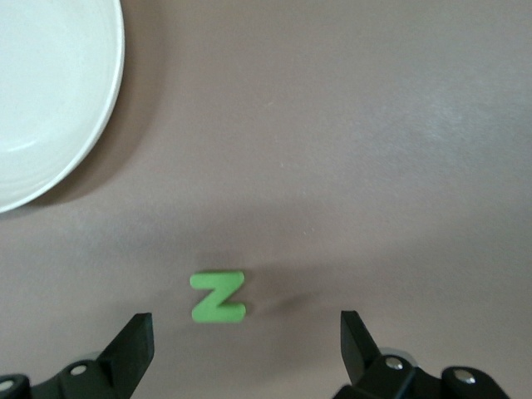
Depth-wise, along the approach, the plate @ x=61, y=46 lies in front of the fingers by 5.4 centimeters.
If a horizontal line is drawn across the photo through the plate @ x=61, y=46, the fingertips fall below it.
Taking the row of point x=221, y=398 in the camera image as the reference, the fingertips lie above it.
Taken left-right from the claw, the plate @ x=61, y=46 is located 11.8 centimeters to the left.
